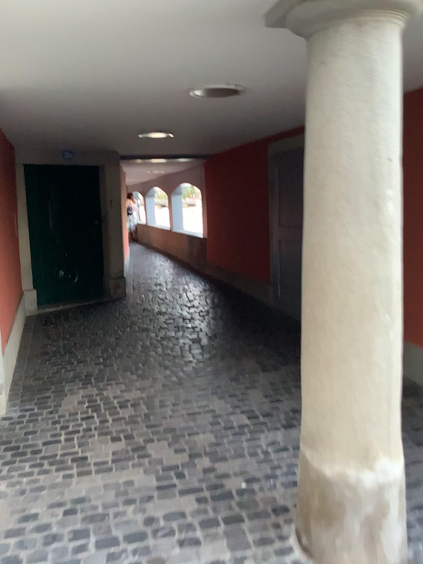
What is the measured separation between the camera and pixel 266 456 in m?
2.93

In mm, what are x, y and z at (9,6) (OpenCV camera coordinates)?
(-736, -1005, 1863)

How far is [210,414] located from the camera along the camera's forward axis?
11.4 feet

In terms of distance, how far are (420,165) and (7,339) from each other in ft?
11.2

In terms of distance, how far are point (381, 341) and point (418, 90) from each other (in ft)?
8.40

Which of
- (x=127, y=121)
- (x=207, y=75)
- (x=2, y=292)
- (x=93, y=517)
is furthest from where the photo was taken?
(x=127, y=121)

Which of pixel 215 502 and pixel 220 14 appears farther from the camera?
pixel 215 502

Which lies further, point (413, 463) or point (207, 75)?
point (207, 75)

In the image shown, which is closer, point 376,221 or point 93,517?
point 376,221

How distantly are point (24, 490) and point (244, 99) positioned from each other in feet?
9.80

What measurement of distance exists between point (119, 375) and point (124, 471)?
4.88ft

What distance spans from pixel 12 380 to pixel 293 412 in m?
2.23

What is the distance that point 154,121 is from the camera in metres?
4.71

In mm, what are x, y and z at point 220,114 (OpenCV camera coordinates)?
(76, -1472, 4513)

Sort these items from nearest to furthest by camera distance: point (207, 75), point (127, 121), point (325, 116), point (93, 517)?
point (325, 116)
point (93, 517)
point (207, 75)
point (127, 121)

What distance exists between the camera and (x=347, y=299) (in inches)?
76.0

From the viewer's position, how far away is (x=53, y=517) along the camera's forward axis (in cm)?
243

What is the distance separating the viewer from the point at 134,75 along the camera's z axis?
9.56 ft

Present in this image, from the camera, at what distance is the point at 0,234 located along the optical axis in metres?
3.94

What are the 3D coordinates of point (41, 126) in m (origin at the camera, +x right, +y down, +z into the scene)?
(-1.48, -1.35, 4.47)

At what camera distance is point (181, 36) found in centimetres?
227

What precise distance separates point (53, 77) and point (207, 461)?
231 cm

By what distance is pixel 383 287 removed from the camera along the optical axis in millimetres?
1873
